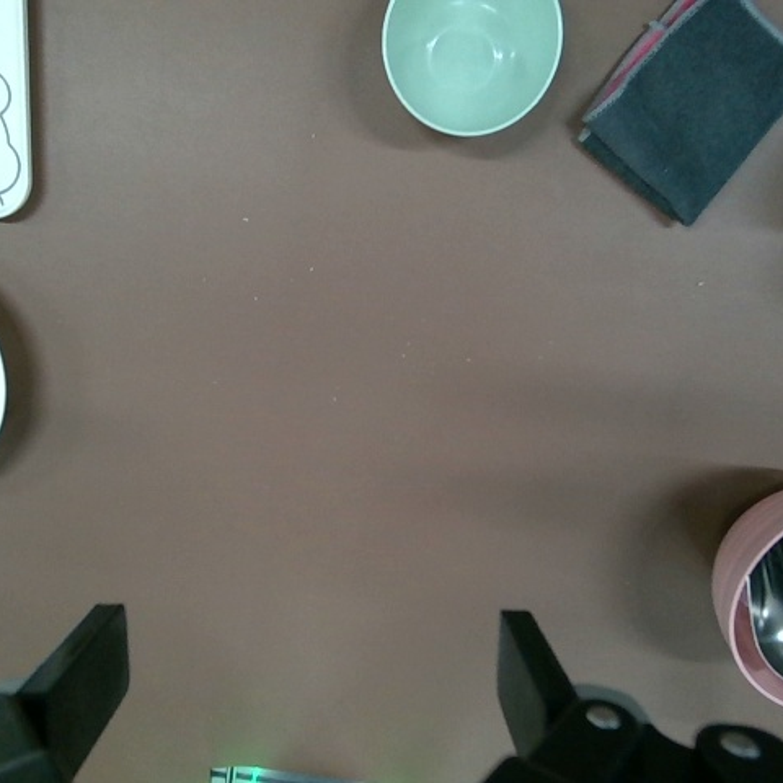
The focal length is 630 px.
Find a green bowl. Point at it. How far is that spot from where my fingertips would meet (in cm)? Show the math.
Where the fingertips would meet: pixel (318, 624), depth ≈ 16.4 cm
Green bowl: pixel (470, 64), depth ≈ 46.2 cm
Ahead = object depth - fingertip depth = 46.2 - 16.4 = 29.8 cm
Right of the fingertips ≈ 9.2 cm
Down from the fingertips ≈ -30.3 cm
Straight-line distance = √(ahead² + right² + down²) = √(29.8² + 9.2² + (-30.3)²) = 43.5 cm
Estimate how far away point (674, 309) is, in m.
0.515
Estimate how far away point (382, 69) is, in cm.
47.2
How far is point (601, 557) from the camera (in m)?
0.577
